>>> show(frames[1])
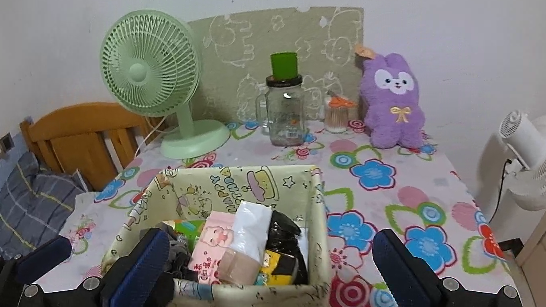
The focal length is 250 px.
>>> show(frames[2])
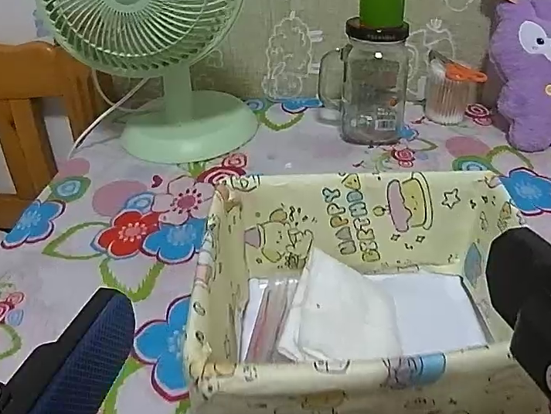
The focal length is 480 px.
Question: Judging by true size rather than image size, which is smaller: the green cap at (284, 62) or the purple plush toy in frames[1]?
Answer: green cap

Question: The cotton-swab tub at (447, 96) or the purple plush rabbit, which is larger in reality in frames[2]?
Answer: purple plush rabbit

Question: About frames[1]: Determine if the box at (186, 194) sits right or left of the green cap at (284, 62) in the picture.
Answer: left

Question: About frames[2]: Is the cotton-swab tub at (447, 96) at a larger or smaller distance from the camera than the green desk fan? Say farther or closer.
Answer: farther

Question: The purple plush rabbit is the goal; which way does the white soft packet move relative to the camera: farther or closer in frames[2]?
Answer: farther

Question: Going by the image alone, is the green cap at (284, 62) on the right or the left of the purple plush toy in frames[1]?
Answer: left

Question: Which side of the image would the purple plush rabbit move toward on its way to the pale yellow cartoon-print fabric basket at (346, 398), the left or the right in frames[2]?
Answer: left

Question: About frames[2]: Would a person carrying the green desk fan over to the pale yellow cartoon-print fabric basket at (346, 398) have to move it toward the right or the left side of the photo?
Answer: right

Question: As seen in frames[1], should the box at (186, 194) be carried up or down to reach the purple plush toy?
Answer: up

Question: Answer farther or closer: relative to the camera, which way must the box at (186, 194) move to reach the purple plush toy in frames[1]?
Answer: farther

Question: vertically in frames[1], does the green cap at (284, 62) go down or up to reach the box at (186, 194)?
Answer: down

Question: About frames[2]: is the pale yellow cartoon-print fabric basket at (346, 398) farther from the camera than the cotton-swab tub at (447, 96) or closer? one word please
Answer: closer

